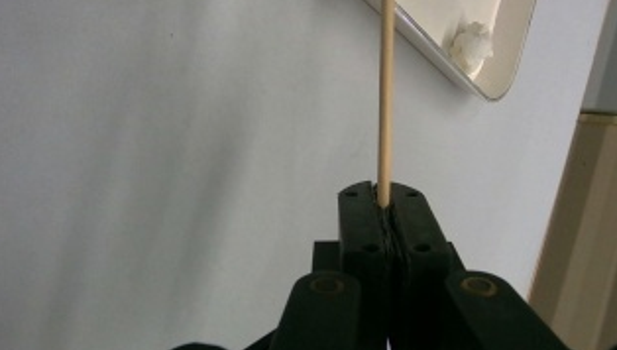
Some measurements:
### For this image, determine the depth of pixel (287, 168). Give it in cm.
Roughly 14.6 centimeters from the viewpoint.

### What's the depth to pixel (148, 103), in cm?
Estimated at 11.0 centimeters.

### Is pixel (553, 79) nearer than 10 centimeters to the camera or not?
No.

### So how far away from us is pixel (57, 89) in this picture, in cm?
9.6 centimeters, roughly.

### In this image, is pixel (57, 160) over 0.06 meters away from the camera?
Yes.

